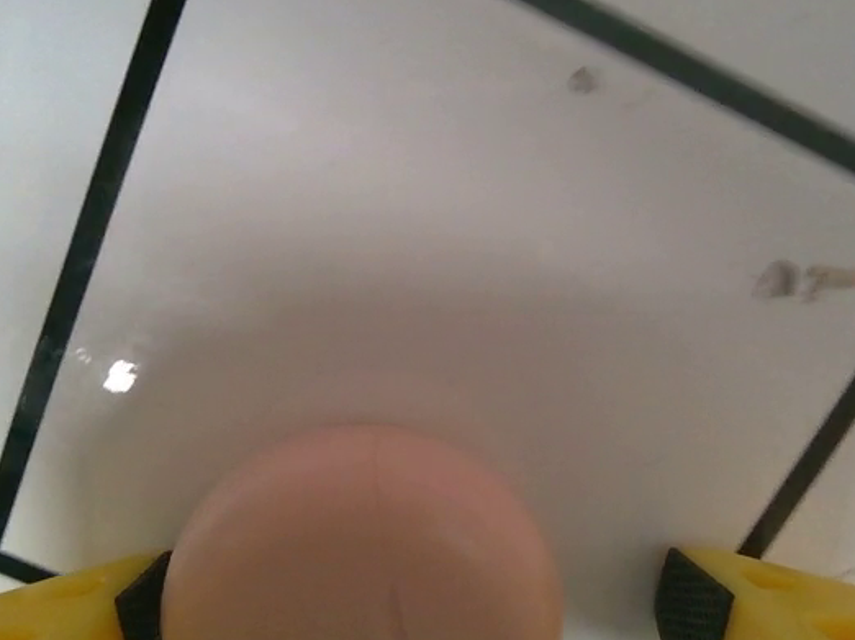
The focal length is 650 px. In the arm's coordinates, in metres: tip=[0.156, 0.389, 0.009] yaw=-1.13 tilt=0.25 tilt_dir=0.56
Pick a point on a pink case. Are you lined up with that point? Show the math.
Pink case: at (367, 570)
Spot straight below the gripper: (420, 585)
Offset right in the image: about -0.005 m
Offset up in the image: about 0.013 m
Image right, in the arm's axes = (cos(yaw), sin(yaw)) = (cos(-1.13), sin(-1.13)) = (0.427, -0.904)
Image up, in the arm's axes = (-sin(yaw), cos(yaw)) = (0.904, 0.427)
Move = offset right * image right + offset up * image up = -0.005 * (0.427, -0.904) + 0.013 * (0.904, 0.427) = (0.010, 0.010) m
New position = tip + move = (0.156, 0.389) + (0.010, 0.010) = (0.166, 0.399) m
Distance to move = sqrt(0.010^2 + 0.010^2) = 0.014 m
Lined up (within 0.02 m)? 0.014 < 0.02, so yes
